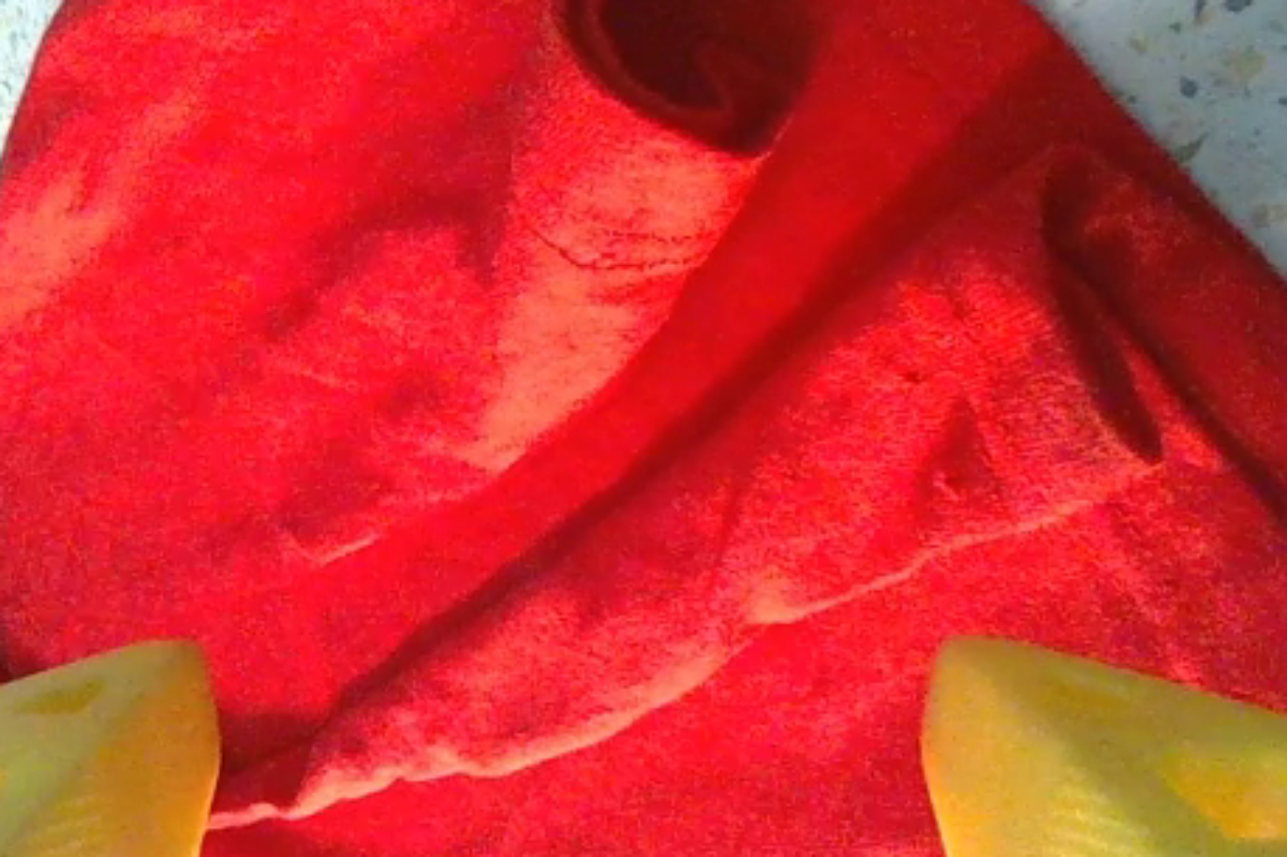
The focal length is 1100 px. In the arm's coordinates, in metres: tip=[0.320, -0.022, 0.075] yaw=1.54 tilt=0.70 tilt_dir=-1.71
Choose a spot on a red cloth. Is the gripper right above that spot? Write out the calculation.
Red cloth: at (563, 290)
Spot straight below the gripper: (869, 430)
Gap right in the picture ≈ -0.033 m
Gap up in the picture ≈ 0.016 m
Picture right, in the arm's axes = (cos(yaw), sin(yaw)) = (cos(1.54), sin(1.54)) = (0.031, 1.000)
Picture up, in the arm's axes = (-sin(yaw), cos(yaw)) = (-1.000, 0.031)
Move = gap right · picture right + gap up · picture up = -0.033 · (0.031, 1.000) + 0.016 · (-1.000, 0.031) = (-0.017, -0.033) m
New position = tip + move = (0.320, -0.022) + (-0.017, -0.033) = (0.303, -0.055) m
Distance to move = √((-0.017)² + (-0.033)²) = 0.037 m
Lined up (within 0.02 m)? 0.037 ≥ 0.02, so no
